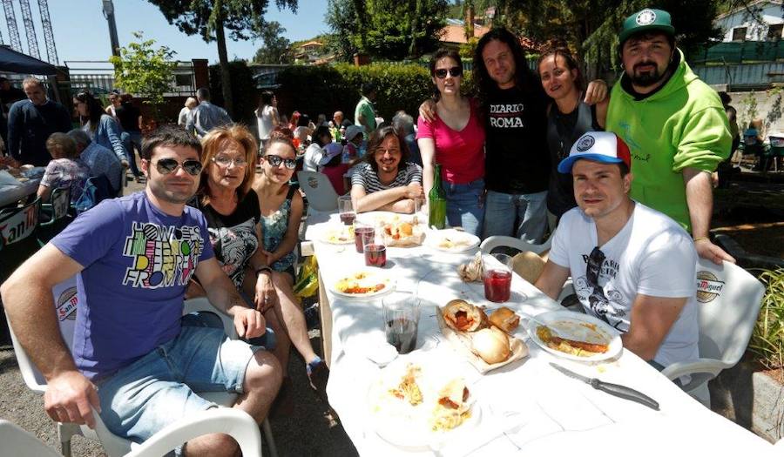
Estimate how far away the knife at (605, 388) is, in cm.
124.3
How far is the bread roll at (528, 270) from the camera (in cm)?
265.6
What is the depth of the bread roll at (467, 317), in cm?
161.2
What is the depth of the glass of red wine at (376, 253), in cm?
230.3
